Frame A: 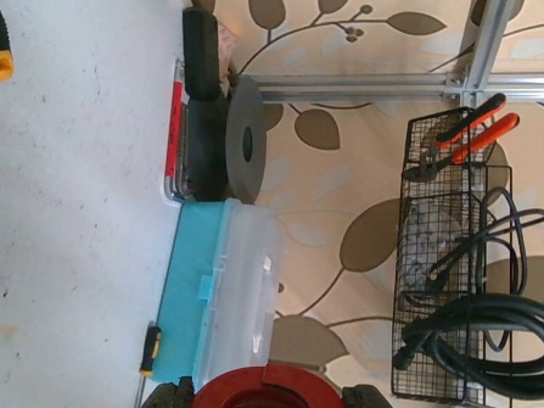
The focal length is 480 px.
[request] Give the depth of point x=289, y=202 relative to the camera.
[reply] around 32.3 in
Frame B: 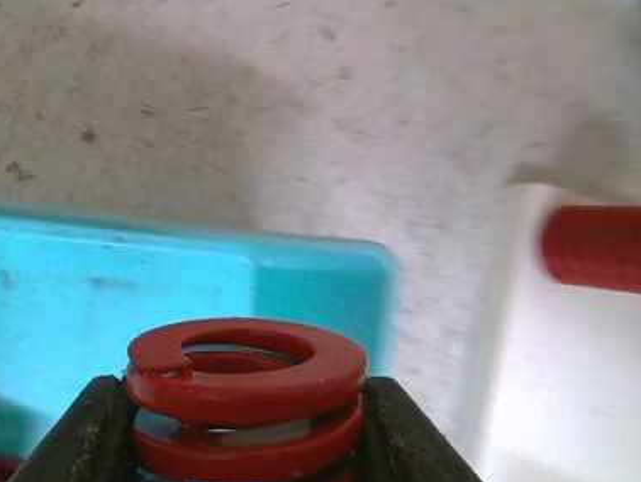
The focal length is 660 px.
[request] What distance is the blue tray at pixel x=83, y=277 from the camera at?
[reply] around 7.7 in
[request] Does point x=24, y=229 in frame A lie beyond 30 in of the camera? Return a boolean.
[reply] false
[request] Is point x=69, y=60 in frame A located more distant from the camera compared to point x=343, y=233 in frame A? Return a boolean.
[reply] false
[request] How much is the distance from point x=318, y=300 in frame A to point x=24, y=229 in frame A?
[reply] around 18.6 in
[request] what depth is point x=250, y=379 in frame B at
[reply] around 3.3 in
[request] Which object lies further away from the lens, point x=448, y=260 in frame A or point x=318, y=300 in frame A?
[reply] point x=318, y=300 in frame A
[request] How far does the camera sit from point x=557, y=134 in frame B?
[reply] around 11.0 in
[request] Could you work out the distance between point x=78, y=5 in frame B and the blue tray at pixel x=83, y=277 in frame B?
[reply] around 3.3 in
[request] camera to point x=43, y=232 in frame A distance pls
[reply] around 16.3 in
